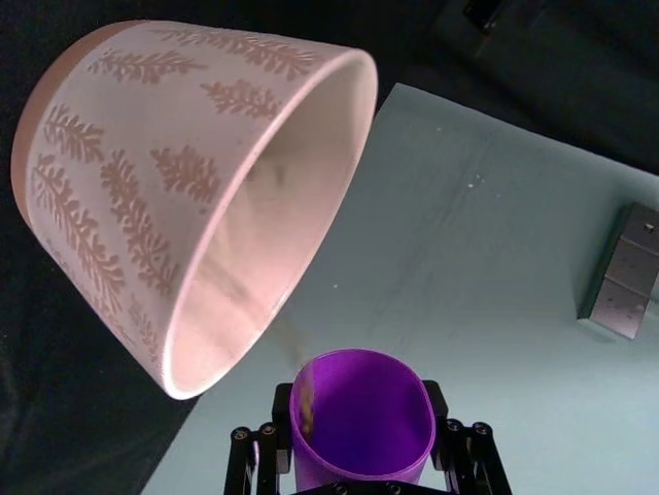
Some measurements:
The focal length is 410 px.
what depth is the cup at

16.4 centimetres.

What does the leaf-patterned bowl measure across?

9.3 centimetres.

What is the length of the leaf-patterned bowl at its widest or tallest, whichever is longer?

13.5 centimetres.

